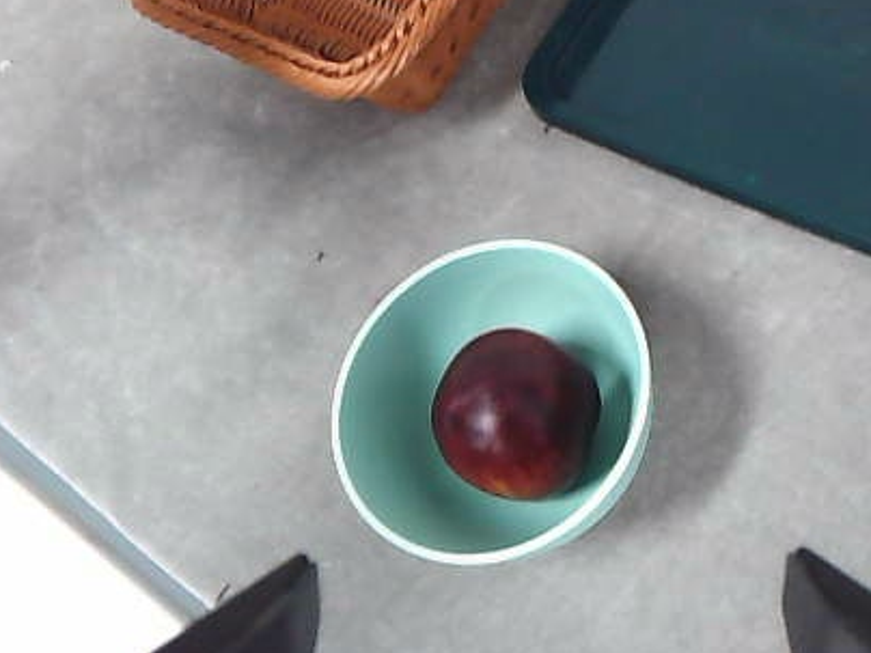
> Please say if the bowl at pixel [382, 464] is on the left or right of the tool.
left
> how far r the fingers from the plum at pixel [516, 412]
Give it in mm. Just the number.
209
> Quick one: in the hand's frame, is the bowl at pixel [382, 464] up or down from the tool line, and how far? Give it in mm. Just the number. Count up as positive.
-101
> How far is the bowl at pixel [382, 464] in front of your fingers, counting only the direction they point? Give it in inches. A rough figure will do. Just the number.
9
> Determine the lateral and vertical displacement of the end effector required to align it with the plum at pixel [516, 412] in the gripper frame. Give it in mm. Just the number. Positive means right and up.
(-11, -68)
